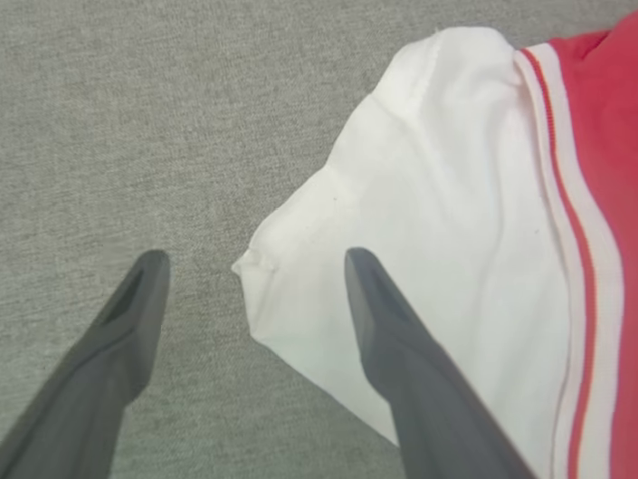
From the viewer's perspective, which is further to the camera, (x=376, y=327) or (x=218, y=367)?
(x=218, y=367)

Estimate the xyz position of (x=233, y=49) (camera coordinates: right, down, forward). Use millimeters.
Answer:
(-34, -76, 172)

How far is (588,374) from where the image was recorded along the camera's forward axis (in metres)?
0.141

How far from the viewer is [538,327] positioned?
142 mm

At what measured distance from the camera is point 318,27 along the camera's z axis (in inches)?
7.02

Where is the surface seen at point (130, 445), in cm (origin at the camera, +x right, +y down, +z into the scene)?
(-5.7, 6.3, 13.0)

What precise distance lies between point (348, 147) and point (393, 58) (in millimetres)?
47

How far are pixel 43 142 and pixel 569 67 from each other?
0.193 m

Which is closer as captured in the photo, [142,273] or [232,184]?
[142,273]

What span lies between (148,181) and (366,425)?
0.357 ft

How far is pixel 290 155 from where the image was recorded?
0.522ft

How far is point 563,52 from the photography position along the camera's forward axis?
0.164 metres

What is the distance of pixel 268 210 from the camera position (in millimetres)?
152

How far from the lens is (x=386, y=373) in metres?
0.083

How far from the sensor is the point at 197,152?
15.6 cm

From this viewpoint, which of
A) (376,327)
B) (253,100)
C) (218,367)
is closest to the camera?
(376,327)

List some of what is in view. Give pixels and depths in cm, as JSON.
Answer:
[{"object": "white sleeve", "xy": [422, 218], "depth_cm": 14.8}]

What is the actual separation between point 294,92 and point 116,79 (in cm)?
7.0
